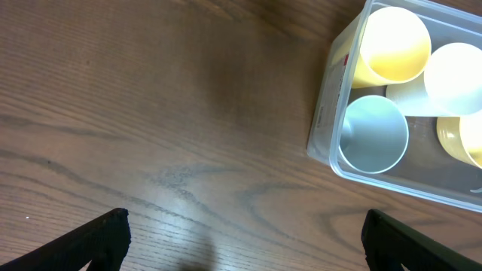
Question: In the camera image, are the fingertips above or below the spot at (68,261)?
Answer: Above.

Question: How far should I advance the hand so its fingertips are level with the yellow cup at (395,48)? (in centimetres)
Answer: 20.9 cm.

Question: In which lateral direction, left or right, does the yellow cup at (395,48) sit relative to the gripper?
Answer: Right.

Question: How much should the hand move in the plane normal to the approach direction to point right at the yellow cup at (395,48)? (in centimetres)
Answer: Right by 16.7 cm and up by 4.1 cm.

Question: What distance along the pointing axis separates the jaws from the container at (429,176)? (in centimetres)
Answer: 20.9 cm.

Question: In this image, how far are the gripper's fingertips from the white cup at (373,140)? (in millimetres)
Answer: 238 mm.

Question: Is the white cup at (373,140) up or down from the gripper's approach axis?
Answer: Down.

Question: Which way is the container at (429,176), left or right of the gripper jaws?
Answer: Right.

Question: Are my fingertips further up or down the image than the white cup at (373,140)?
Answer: Down.

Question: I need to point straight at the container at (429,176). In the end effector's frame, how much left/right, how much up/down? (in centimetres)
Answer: Right by 26.1 cm and down by 12.8 cm.

